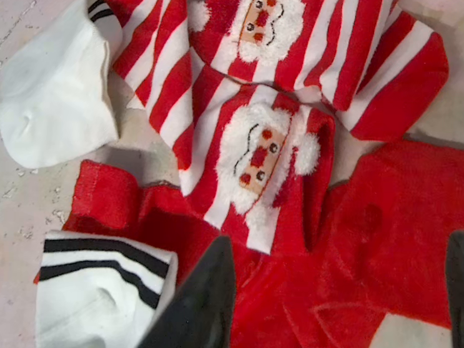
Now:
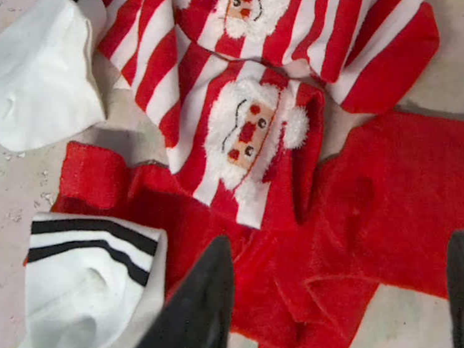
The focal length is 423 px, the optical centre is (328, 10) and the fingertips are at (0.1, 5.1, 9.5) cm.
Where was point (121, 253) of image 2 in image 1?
[132, 274]
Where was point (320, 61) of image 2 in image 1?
[332, 88]
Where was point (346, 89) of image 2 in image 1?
[357, 116]
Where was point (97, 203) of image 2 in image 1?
[109, 223]
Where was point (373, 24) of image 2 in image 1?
[384, 53]
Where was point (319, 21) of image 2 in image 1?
[331, 48]
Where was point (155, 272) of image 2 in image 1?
[165, 294]
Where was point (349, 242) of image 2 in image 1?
[357, 271]
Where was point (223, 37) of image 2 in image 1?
[236, 60]
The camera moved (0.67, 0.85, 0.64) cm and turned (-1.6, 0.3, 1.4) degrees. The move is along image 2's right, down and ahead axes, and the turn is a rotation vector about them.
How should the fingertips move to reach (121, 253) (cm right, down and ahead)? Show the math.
In image 1: (132, 274)
Lens distortion: small
With the camera's turn undone = (132, 274) rotated by (1.6, -0.3, -1.4) degrees = (139, 263)
Shift in x = 139 - 121 = 18 px
Pixels from centre = 139 - 328 = -189 px
Depth = (focal length × move right - pixels from centre × move ahead) / shift = (423 × 0.67 - (-189) × 0.64) / 18 = (283.41 - (-120.96)) / 18 = 404.37 / 18 = 22.5 cm
Right of the camera ≈ -11.0 cm
Down from the camera ≈ 12.1 cm
From the fingertips = (right, down, depth) - fingertips = (-11.0, 12.1, 22.5) - (0.1, 5.1, 9.5) = (-11.1, 7.0, 13.0) cm
Would the fingertips close on that exact spot? no
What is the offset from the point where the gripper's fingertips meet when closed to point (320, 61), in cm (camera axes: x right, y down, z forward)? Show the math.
In image 1: (332, 88)
Lens distortion: small, but non-square pixels can throw off triangulation
Depth by eye ≈ 23.2 cm
Right of the camera ≈ -0.5 cm
Down from the camera ≈ 2.6 cm
From the fingertips = (right, down, depth) - fingertips = (-0.5, 2.6, 23.2) - (0.1, 5.1, 9.5) = (-0.6, -2.5, 13.7) cm
Would the fingertips close on that exact spot? no
